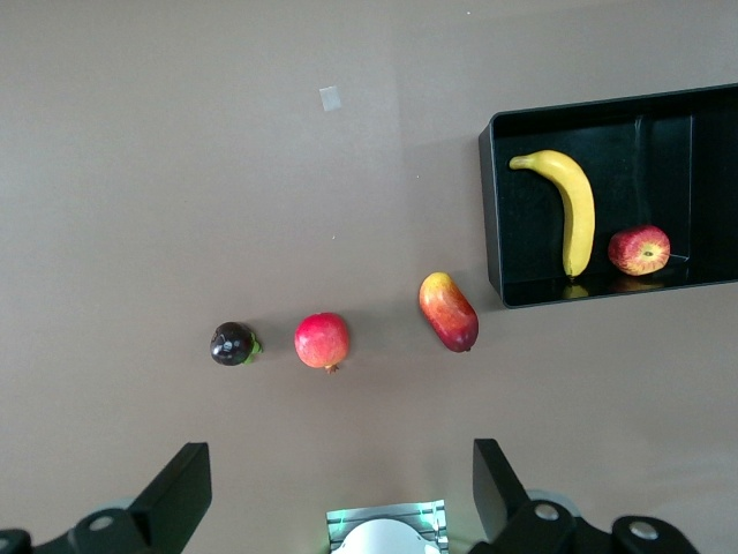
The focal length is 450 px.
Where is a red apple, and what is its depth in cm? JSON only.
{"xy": [638, 249], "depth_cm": 59.5}
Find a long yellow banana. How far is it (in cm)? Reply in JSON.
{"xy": [569, 203], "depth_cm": 61.3}
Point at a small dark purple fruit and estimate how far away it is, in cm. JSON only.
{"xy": [234, 345], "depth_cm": 62.3}
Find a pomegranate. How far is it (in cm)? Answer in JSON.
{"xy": [322, 342], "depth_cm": 61.1}
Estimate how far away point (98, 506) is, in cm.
73.0
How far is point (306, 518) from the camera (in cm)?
73.7
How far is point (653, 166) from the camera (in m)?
0.632
